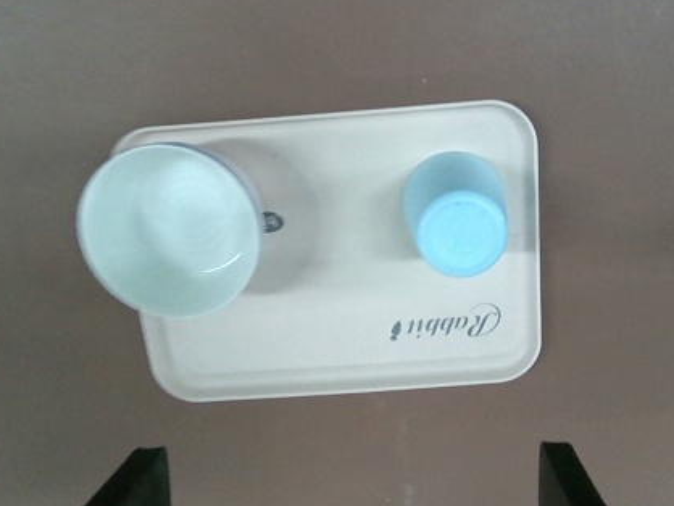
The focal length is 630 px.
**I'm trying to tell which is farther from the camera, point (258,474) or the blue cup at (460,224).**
point (258,474)

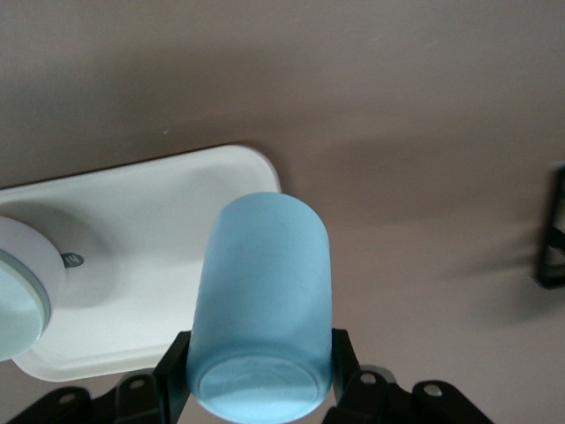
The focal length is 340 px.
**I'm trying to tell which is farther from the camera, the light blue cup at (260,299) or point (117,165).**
point (117,165)

